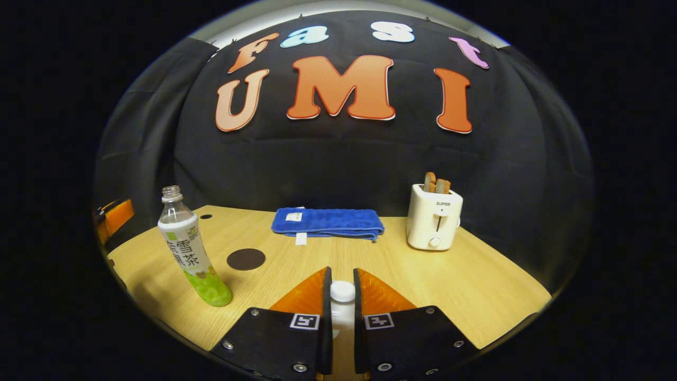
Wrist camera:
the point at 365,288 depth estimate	11 cm
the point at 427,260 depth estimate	35 cm
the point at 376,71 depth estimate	46 cm
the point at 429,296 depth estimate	22 cm
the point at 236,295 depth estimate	21 cm
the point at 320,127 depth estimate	56 cm
